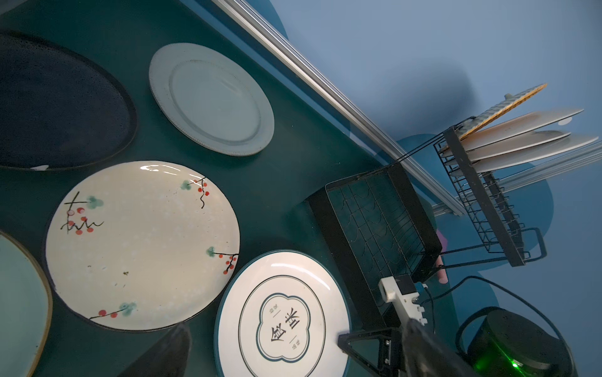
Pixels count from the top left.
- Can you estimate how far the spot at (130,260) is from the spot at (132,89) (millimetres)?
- 239 mm.
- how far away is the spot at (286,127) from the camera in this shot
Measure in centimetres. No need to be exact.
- 49 cm.
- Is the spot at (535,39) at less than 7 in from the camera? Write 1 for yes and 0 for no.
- 0
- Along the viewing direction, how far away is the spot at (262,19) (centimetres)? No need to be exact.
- 43 cm.
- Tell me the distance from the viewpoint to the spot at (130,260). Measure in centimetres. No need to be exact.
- 24 cm.
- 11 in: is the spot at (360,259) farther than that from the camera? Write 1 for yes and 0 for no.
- 1
